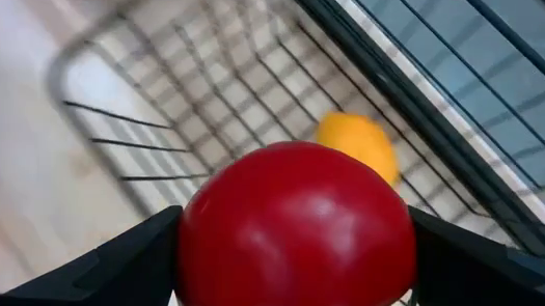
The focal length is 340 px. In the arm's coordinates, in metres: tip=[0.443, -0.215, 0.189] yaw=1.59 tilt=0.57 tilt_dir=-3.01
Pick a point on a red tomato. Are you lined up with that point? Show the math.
Red tomato: at (296, 248)
Spot straight below the gripper: (296, 223)
Error right in the picture: about -0.001 m
Error up in the picture: about -0.007 m
Picture right, in the arm's axes = (cos(yaw), sin(yaw)) = (cos(1.59), sin(1.59)) = (-0.019, 1.000)
Picture up, in the arm's axes = (-sin(yaw), cos(yaw)) = (-1.000, -0.019)
Move = error right * picture right + error up * picture up = -0.001 * (-0.019, 1.000) + (-0.007) * (-1.000, -0.019) = (0.007, -0.001) m
Goal = tip + move = (0.443, -0.215) + (0.007, -0.001) = (0.450, -0.216) m
Length of the move = sqrt(0.007^2 + (-0.001)^2) = 0.007 m
Lined up (within 0.02 m)? 0.007 < 0.02, so yes
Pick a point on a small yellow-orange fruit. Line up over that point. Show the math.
Small yellow-orange fruit: at (356, 146)
Spot straight below the gripper: (296, 223)
Error right in the picture: about 0.048 m
Error up in the picture: about 0.060 m
Picture right, in the arm's axes = (cos(yaw), sin(yaw)) = (cos(1.59), sin(1.59)) = (-0.019, 1.000)
Picture up, in the arm's axes = (-sin(yaw), cos(yaw)) = (-1.000, -0.019)
Move = error right * picture right + error up * picture up = 0.048 * (-0.019, 1.000) + 0.060 * (-1.000, -0.019) = (-0.061, 0.047) m
Goal = tip + move = (0.443, -0.215) + (-0.061, 0.047) = (0.382, -0.168) m
Length of the move = sqrt((-0.061)^2 + 0.047^2) = 0.077 m
Lined up before the move (within 0.02 m)? 0.077 >= 0.02, so no
